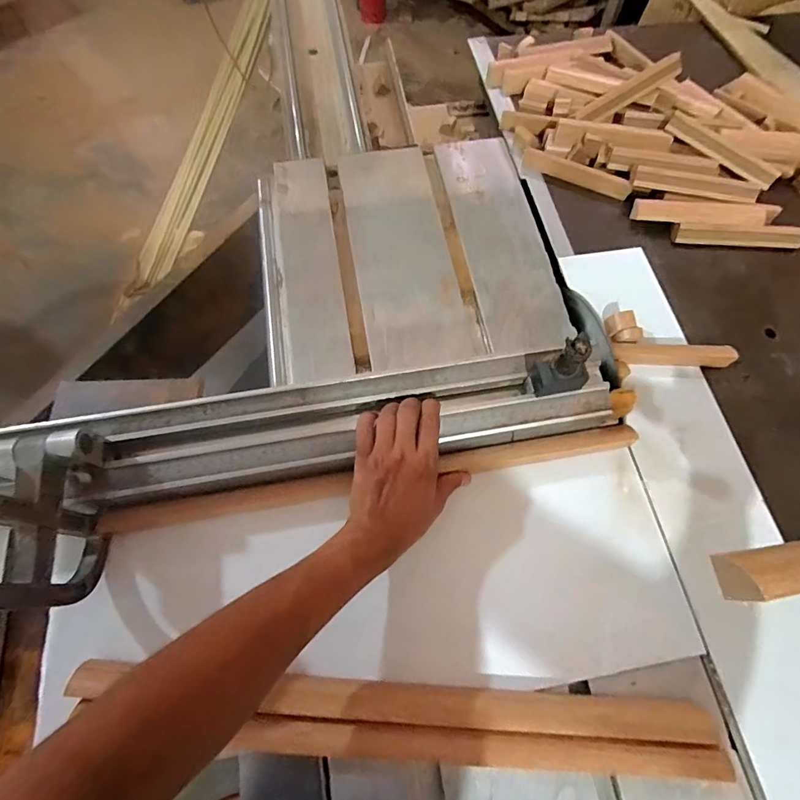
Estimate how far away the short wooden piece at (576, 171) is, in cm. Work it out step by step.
Endpoints: (521, 155), (631, 193)
Actual span ≈ 17.0 cm
Span in pixels = √((631 - 521)² + (193 - 155)²) = 116 px
Focal length ≈ 440 px
Depth = focal length × actual span / span in pixels = 440 × 17.0 / 116 = 64.5 cm
